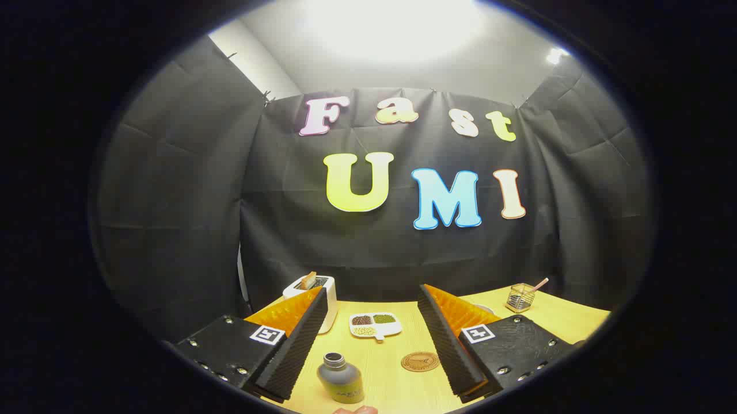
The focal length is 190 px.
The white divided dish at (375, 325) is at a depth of 0.497 m.
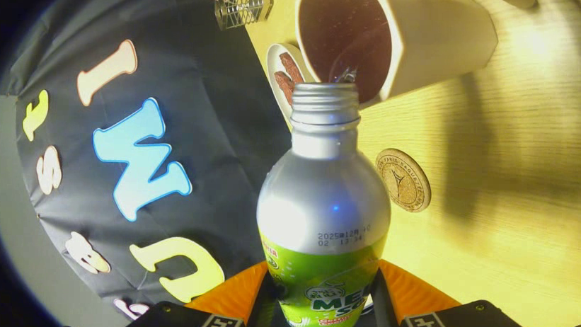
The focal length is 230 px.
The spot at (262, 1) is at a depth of 0.342 m.
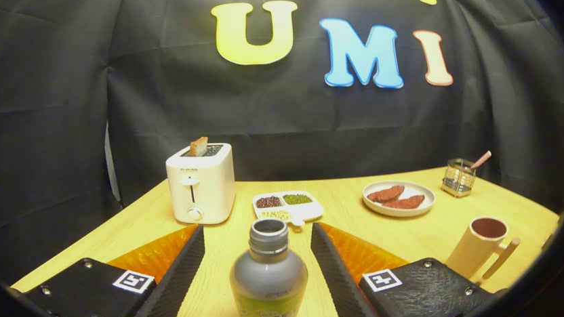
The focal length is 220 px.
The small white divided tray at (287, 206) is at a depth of 0.530 m.
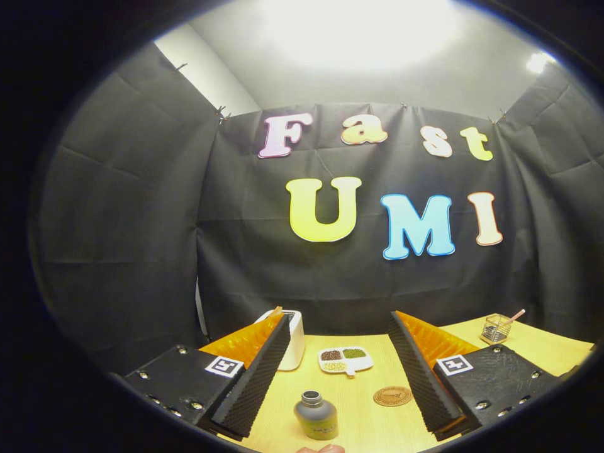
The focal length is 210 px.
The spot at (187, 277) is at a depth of 0.816 m.
